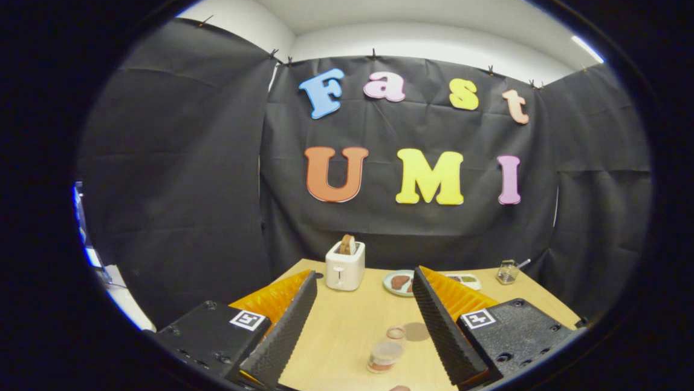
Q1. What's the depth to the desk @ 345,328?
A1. I'd estimate 0.442 m.

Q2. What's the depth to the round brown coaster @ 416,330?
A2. I'd estimate 0.409 m.

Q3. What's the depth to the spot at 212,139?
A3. I'd estimate 0.701 m.

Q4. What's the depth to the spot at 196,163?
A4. I'd estimate 0.648 m.

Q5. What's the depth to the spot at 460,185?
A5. I'd estimate 0.879 m.

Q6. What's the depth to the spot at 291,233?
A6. I'd estimate 1.032 m.

